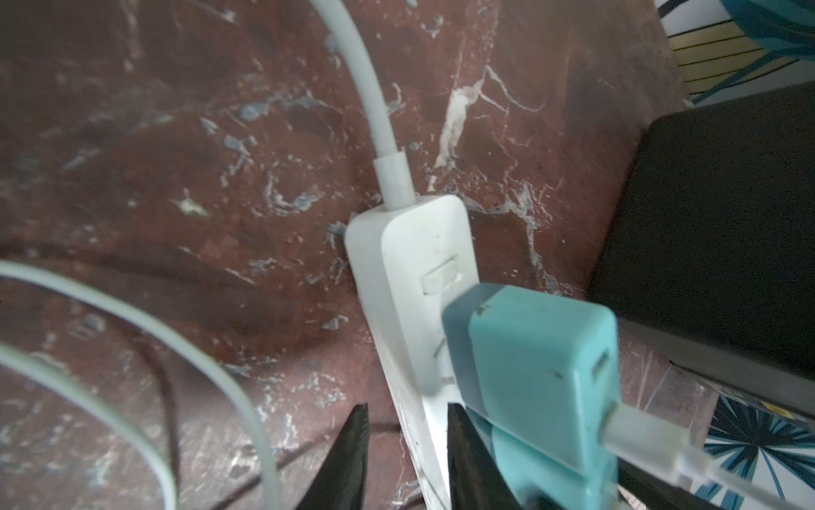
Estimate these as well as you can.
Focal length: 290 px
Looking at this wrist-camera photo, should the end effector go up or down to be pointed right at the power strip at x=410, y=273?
up
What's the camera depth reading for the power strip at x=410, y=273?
4 in
